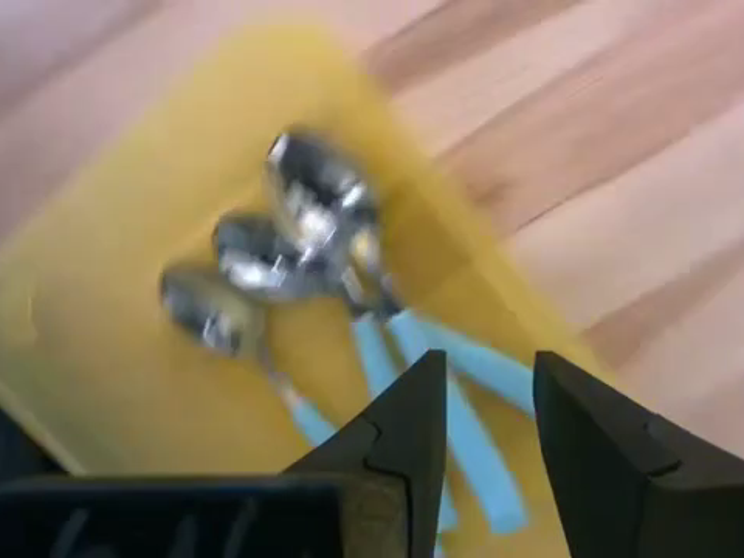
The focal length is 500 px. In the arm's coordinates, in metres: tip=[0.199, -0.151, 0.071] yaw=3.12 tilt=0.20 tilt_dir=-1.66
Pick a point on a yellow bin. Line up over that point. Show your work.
Yellow bin: pixel (134, 403)
Spot straight below the gripper: (471, 301)
Error right in the image ~ -0.133 m
Error up in the image ~ -0.041 m
Image right, in the arm's axes = (cos(yaw), sin(yaw)) = (cos(3.12), sin(3.12)) = (-1.000, 0.022)
Image up, in the arm's axes = (-sin(yaw), cos(yaw)) = (-0.022, -1.000)
Move = error right * image right + error up * image up = -0.133 * (-1.000, 0.022) + (-0.041) * (-0.022, -1.000) = (0.134, 0.038) m
Target = tip + move = (0.199, -0.151) + (0.134, 0.038) = (0.333, -0.113) m
Distance to move = sqrt(0.134**2 + 0.038**2) = 0.139 m
Lined up before the move (within 0.02 m)? 0.139 >= 0.02, so no
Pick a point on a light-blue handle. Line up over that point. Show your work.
Light-blue handle: pixel (475, 450)
Spot straight below the gripper: (471, 301)
Error right in the image ~ 0.001 m
Error up in the image ~ -0.052 m
Image right, in the arm's axes = (cos(yaw), sin(yaw)) = (cos(3.12), sin(3.12)) = (-1.000, 0.022)
Image up, in the arm's axes = (-sin(yaw), cos(yaw)) = (-0.022, -1.000)
Move = error right * image right + error up * image up = 0.001 * (-1.000, 0.022) + (-0.052) * (-0.022, -1.000) = (0.000, 0.052) m
Target = tip + move = (0.199, -0.151) + (0.000, 0.052) = (0.199, -0.099) m
Distance to move = sqrt(0.000**2 + 0.052**2) = 0.052 m
Lined up before the move (within 0.02 m)? 0.052 >= 0.02, so no
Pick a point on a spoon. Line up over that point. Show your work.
Spoon: pixel (213, 312)
Spot straight below the gripper: (471, 301)
Error right in the image ~ -0.093 m
Error up in the image ~ -0.002 m
Image right, in the arm's axes = (cos(yaw), sin(yaw)) = (cos(3.12), sin(3.12)) = (-1.000, 0.022)
Image up, in the arm's axes = (-sin(yaw), cos(yaw)) = (-0.022, -1.000)
Move = error right * image right + error up * image up = -0.093 * (-1.000, 0.022) + (-0.002) * (-0.022, -1.000) = (0.093, 0.000) m
Target = tip + move = (0.199, -0.151) + (0.093, 0.000) = (0.292, -0.151) m
Distance to move = sqrt(0.093**2 + 0.000**2) = 0.093 m
Lined up before the move (within 0.02 m)? 0.093 >= 0.02, so no
